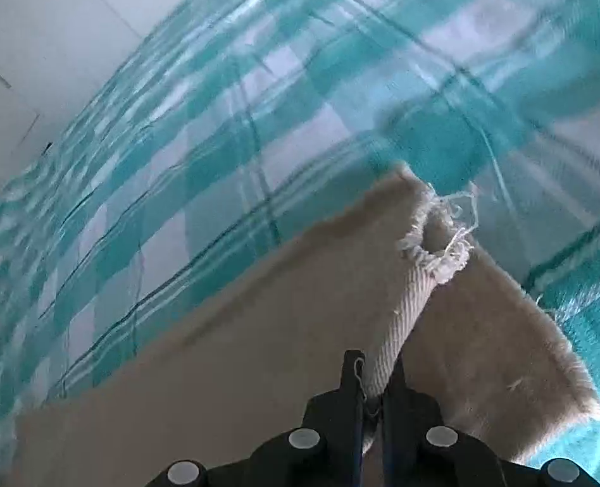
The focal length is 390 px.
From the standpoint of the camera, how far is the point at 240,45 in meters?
0.534

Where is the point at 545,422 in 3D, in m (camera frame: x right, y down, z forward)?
(0.074, 0.056, 0.092)

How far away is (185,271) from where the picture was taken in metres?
0.326

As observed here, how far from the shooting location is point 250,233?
0.290 m

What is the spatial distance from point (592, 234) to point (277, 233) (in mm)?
196

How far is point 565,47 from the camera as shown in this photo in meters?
0.182

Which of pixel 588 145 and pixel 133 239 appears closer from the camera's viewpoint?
pixel 588 145

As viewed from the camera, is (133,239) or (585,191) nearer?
(585,191)

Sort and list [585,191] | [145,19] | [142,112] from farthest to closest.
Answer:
[145,19] > [142,112] > [585,191]

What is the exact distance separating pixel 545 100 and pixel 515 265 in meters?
0.111

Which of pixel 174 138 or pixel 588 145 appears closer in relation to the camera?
pixel 588 145

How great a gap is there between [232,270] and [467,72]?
0.218 meters

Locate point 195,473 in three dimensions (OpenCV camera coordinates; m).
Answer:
(-0.024, 0.048, 0.070)

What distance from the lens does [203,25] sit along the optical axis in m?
0.785

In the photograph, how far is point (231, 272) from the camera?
28.0cm

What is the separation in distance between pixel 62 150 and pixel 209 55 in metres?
0.979

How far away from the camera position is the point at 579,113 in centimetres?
15.7

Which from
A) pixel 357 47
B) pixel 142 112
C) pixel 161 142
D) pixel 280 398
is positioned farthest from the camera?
pixel 142 112

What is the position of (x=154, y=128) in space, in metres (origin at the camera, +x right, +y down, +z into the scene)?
(-0.238, -0.182, 0.571)

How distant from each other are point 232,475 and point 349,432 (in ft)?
0.095

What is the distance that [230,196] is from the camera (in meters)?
0.339

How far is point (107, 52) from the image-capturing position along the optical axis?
6.208 feet

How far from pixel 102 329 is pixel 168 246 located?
12.9 cm
